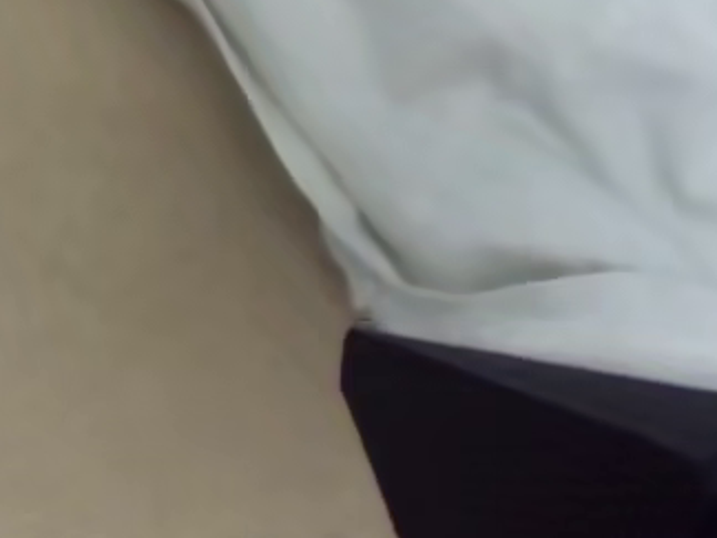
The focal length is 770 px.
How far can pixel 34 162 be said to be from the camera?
16.7 centimetres

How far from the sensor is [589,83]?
193mm

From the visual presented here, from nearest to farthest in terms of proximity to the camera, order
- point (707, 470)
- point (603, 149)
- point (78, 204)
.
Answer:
point (707, 470)
point (78, 204)
point (603, 149)

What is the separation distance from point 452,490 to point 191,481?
120 millimetres

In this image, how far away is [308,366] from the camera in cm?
19.7

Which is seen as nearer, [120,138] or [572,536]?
[572,536]

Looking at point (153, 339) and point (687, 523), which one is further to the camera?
point (153, 339)

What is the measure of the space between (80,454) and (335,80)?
4.44 inches

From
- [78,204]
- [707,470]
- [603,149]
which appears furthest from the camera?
[603,149]

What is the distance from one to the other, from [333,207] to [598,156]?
75 mm

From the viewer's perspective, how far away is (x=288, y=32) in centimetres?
17.0

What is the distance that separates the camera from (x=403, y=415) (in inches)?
3.99

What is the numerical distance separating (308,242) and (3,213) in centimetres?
7.5

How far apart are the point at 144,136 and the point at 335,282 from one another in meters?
0.06

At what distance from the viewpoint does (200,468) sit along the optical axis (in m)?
0.19

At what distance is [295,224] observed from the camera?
0.19m

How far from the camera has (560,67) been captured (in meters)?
0.19

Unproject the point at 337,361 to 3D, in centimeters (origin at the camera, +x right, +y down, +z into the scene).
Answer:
(-0.5, 2.4, 19.9)

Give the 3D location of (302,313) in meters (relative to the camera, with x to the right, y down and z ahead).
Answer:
(-0.014, 0.011, 0.194)

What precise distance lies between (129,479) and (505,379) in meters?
0.14

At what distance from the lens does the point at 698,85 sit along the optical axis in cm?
20.6

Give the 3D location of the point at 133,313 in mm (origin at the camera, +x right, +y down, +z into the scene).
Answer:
(-54, 11, 181)

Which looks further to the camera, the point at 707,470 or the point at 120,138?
the point at 120,138
